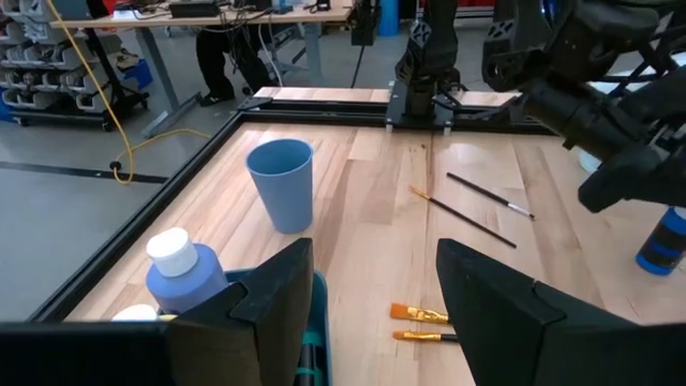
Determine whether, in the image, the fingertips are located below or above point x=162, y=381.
Above.
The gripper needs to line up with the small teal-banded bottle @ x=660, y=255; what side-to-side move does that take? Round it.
0.33 metres right.
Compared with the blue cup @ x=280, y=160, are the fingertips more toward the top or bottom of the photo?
Bottom.
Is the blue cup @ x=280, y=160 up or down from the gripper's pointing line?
Down.
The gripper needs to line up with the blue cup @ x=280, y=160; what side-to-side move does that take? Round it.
0.10 metres left.
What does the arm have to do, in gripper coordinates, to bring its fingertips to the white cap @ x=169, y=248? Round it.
0.13 metres left, 0.06 metres down and 0.11 metres forward.
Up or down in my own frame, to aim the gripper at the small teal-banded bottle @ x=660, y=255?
Down.
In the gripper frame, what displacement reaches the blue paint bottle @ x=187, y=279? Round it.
0.12 metres left, 0.08 metres down and 0.10 metres forward.
